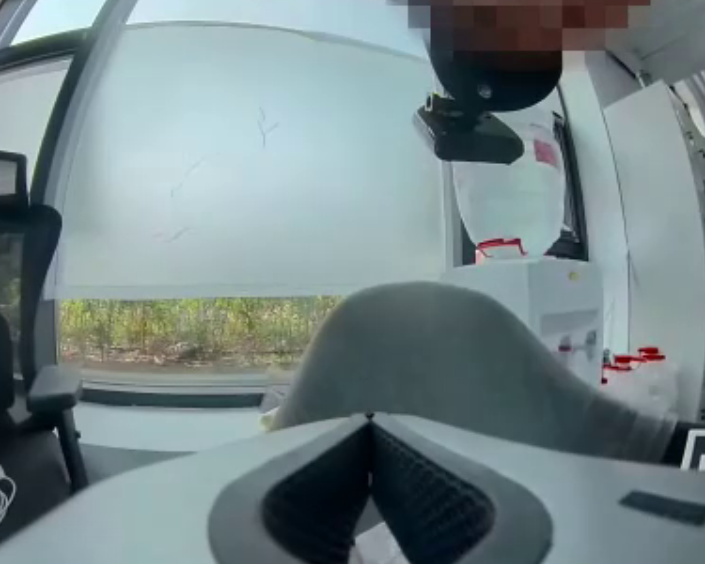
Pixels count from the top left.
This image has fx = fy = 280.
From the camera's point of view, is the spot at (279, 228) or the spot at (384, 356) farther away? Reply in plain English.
The spot at (279, 228) is deeper.
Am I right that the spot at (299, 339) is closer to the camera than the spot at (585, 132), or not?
Yes.
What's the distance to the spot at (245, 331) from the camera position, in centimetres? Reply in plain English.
Roughly 98.3cm.
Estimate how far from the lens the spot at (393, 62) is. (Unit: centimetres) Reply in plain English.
That's 115.8cm.
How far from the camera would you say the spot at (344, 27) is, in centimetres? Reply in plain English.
Around 110.2cm.
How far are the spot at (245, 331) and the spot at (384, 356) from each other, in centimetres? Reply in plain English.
That's roughly 80.7cm.
